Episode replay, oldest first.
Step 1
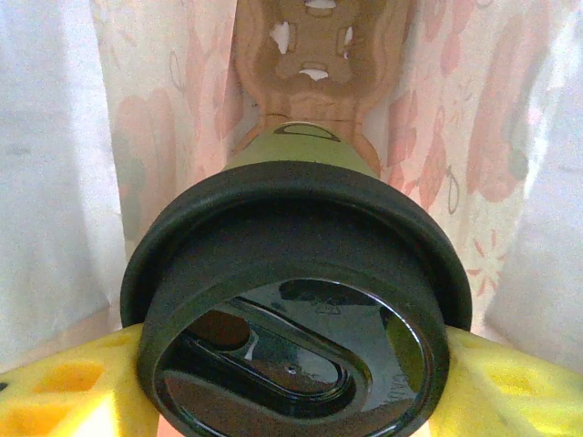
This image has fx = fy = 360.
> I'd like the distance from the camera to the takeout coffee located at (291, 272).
65 millimetres
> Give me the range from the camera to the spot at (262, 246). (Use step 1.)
69 millimetres
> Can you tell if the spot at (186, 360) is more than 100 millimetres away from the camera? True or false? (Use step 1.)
false
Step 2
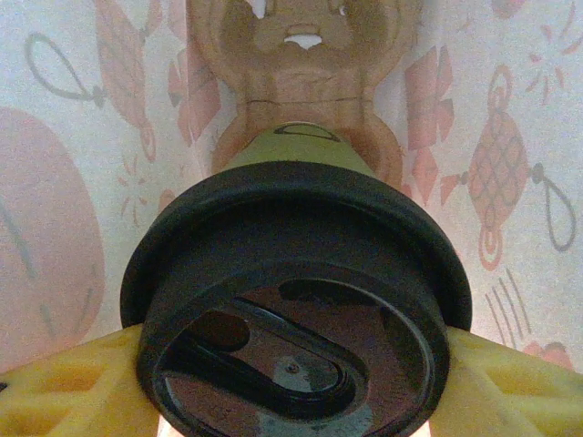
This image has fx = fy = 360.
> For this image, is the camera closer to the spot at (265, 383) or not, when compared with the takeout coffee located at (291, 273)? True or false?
false
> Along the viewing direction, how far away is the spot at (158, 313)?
69 millimetres
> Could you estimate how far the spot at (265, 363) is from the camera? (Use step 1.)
84 millimetres
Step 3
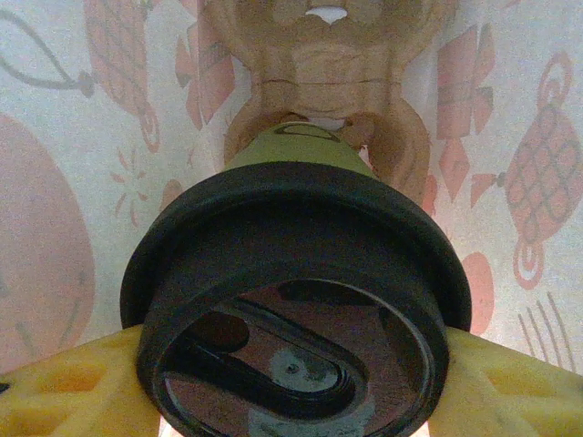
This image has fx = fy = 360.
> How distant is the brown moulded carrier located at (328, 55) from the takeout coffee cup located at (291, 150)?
82 millimetres
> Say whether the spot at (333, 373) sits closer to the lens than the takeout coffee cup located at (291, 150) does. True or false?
true
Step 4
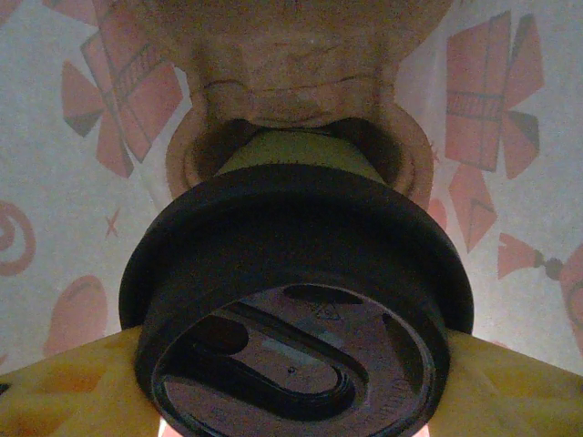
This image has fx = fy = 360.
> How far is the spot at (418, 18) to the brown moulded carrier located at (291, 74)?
48 millimetres
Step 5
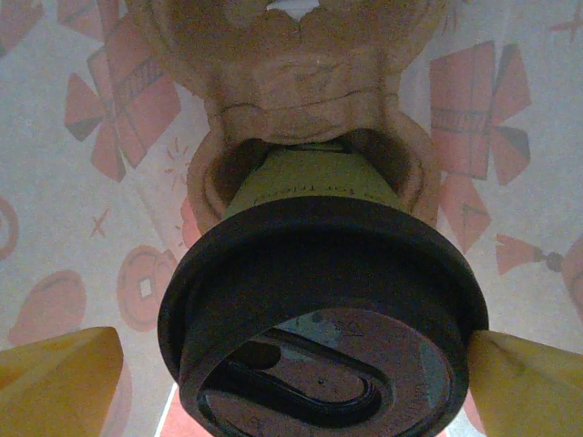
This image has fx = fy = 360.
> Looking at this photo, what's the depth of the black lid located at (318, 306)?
76 millimetres
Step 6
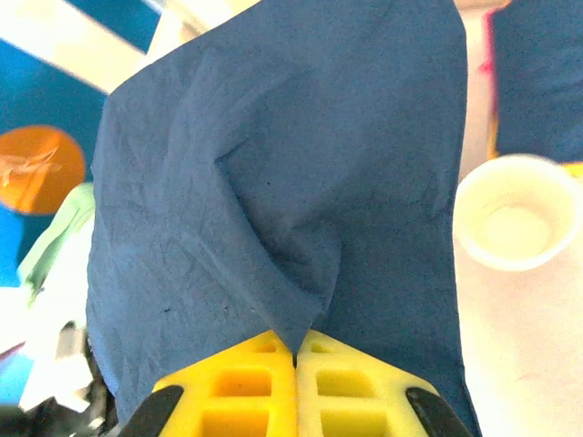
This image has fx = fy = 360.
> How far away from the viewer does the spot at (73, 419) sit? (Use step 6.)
345 millimetres
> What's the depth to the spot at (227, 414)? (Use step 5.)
97 millimetres
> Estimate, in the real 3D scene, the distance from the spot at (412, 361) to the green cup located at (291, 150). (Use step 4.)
68 millimetres
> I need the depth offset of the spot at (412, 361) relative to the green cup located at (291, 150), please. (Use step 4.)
-36 millimetres
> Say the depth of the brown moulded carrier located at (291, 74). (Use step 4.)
128 millimetres
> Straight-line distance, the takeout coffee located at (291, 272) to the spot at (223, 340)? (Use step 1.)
28 millimetres
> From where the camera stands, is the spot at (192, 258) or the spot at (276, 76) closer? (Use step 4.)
the spot at (192, 258)
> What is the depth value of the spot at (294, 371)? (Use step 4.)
82 millimetres
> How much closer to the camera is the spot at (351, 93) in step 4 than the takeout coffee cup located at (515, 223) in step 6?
237 millimetres
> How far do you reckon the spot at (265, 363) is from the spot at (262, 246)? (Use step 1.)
32 millimetres
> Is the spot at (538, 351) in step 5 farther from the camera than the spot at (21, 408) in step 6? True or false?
false
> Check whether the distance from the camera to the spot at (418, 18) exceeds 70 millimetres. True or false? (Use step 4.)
true
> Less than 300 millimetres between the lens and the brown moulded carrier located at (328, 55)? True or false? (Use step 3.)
true
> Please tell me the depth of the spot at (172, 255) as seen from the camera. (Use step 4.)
79 millimetres
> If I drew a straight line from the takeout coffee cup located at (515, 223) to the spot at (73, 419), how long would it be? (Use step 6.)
486 millimetres
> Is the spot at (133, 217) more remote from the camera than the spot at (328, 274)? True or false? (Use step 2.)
true
